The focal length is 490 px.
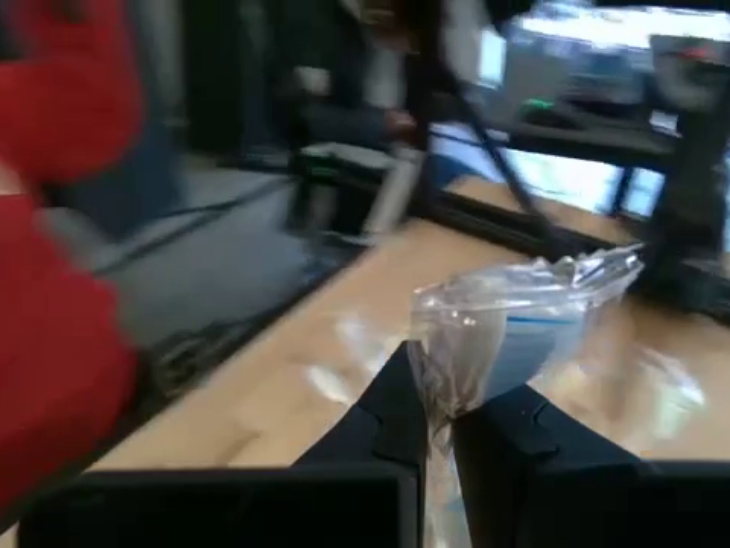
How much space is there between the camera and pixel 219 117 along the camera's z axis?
2.77 meters

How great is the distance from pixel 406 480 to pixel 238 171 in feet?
9.57

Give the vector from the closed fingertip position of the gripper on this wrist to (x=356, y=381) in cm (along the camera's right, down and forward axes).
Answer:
(-2.5, 9.1, 39.4)

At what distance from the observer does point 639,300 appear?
1.981ft

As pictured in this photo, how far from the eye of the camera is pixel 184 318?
69.97 inches

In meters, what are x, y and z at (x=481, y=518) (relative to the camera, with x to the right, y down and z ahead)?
(0.018, 0.037, 0.073)

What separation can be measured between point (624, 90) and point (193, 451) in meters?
0.99

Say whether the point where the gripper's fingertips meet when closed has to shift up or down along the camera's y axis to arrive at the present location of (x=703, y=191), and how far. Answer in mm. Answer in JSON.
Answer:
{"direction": "up", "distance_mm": 110}

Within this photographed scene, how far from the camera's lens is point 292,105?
45.90 inches

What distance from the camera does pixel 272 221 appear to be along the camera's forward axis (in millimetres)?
2348

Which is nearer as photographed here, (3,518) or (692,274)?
(3,518)

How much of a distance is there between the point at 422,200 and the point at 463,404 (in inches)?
26.53

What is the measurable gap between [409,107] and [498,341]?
0.63m

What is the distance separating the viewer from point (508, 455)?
0.200ft

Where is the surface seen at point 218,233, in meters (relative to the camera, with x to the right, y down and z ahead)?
(-0.658, -0.182, 2.257)

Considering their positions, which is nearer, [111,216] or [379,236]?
[379,236]

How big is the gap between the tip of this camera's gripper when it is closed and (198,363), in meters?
0.43

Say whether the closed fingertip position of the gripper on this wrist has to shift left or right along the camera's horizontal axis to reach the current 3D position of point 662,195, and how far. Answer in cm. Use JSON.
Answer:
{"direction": "right", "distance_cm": 33.3}

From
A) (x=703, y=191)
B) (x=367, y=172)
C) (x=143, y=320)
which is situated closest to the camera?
(x=703, y=191)

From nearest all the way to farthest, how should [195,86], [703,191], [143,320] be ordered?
[703,191] < [143,320] < [195,86]

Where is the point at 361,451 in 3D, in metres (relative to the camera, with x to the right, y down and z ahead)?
(0.000, 0.022, 0.060)

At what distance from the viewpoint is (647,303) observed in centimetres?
60.1

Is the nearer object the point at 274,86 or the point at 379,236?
the point at 379,236

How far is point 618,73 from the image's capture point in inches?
38.67

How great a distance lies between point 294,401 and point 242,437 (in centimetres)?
5.9

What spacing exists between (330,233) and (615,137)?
832 mm

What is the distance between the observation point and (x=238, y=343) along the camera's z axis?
1.790 ft
